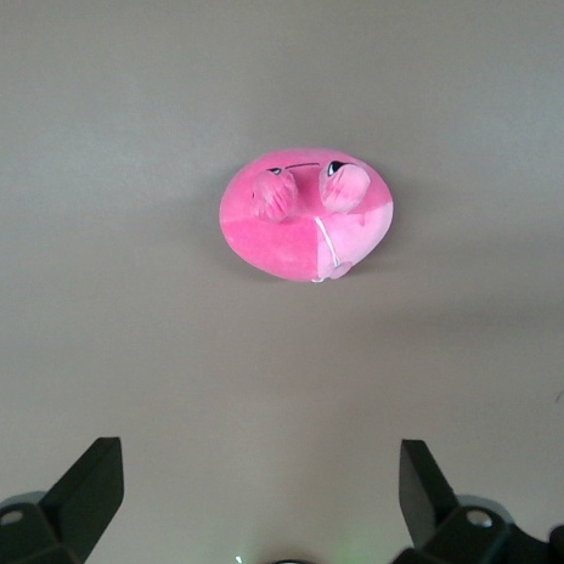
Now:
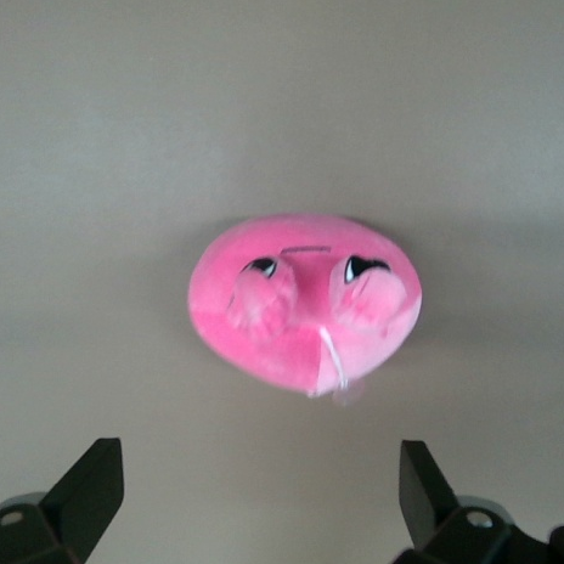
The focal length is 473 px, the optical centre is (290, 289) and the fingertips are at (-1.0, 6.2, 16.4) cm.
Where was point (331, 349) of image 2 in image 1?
[324, 233]
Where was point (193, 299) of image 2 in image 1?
[223, 216]
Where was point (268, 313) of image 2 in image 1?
[277, 196]
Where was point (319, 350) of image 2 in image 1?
[316, 235]
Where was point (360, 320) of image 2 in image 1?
[339, 198]
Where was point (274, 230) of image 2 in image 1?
[279, 155]
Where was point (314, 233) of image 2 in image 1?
[307, 155]
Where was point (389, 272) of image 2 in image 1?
[356, 165]
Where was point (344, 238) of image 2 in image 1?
[330, 157]
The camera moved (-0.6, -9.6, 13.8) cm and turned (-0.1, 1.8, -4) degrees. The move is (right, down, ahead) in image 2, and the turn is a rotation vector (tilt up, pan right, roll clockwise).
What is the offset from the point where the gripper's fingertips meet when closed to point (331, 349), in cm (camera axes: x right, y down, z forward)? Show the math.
In image 1: (324, 233)
Lens distortion: small
With the camera's turn undone = (324, 233) rotated by (0.1, -1.8, 4) degrees = (313, 234)
Parallax in y = 234 - 349 = -115 px
Pixels from centre = 234 - 289 = -55 px
Depth = (focal length · move down - pixels from centre · move ahead) / parallax = (473 · (-9.6) - (-55) · 13.8) / (-115) = (-4540.8 - (-759)) / (-115) = -3781.8 / (-115) = 32.9 cm
Right of the camera = (x - centre x) · depth / focal length = (331 - 290) · 32.9 / 473 = 2.9 cm
Down from the camera = (y - centre y) · depth / focal length = (349 - 289) · 32.9 / 473 = 4.2 cm
Offset = (right, down, depth) - fingertips = (2.9, 4.2, 32.9) - (-1.0, 6.2, 16.4) = (3.9, -2.0, 16.5) cm
Would closing now pinch that exact spot? no
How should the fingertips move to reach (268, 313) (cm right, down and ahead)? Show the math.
In image 1: (277, 196)
Lens distortion: small
With the camera's turn undone = (277, 196) rotated by (0.1, -1.8, 4) degrees = (269, 194)
Parallax in y = 194 - 313 = -119 px
Pixels from centre = 194 - 289 = -95 px
Depth = (focal length · move down - pixels from centre · move ahead) / parallax = (473 · (-9.6) - (-95) · 13.8) / (-119) = (-4540.8 - (-1311)) / (-119) = -3229.8 / (-119) = 27.1 cm
Right of the camera = (x - centre x) · depth / focal length = (268 - 290) · 27.1 / 473 = -1.3 cm
Down from the camera = (y - centre y) · depth / focal length = (313 - 289) · 27.1 / 473 = 1.4 cm
Offset = (right, down, depth) - fingertips = (-1.3, 1.4, 27.1) - (-1.0, 6.2, 16.4) = (-0.3, -4.8, 10.7) cm
Would closing now pinch that exact spot? no
